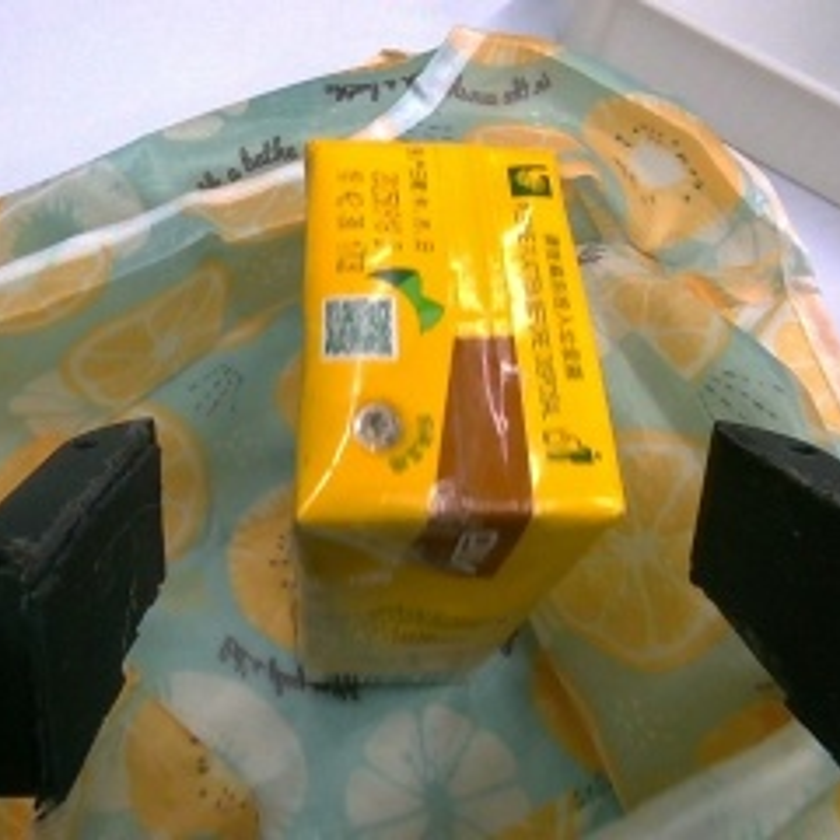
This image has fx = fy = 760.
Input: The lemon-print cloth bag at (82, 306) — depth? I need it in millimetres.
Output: 153 millimetres.
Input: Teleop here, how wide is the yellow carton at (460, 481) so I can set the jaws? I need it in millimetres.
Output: 38 millimetres.
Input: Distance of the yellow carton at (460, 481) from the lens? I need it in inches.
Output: 3.6 inches.
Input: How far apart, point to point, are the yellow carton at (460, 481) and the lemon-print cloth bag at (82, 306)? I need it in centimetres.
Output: 9.7 centimetres.
